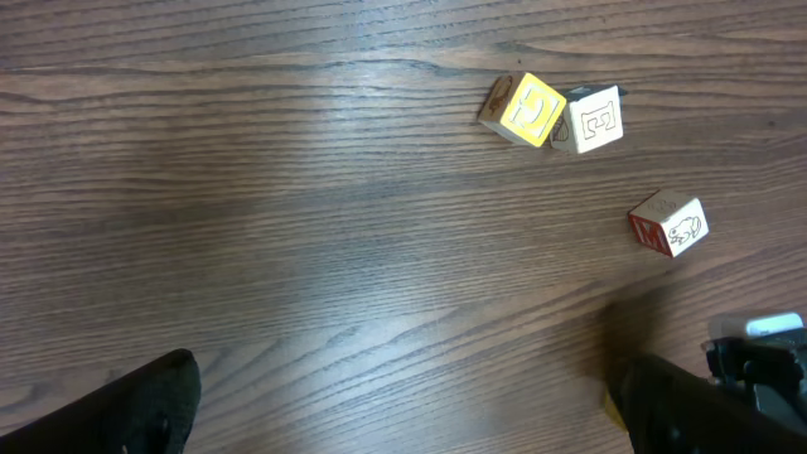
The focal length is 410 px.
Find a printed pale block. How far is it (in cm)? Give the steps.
Pixel: (589, 125)
Opposite edges: (586, 86), (586, 151)
Apparent span = 151 - 86 = 65 px
Physical span ~ 3.8 cm
Depth = focal length * physical span / apparent span = 410 * 3.8 / 65 = 24.0 cm
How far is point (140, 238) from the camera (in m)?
0.221
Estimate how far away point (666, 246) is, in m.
0.269
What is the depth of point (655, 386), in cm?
7.8
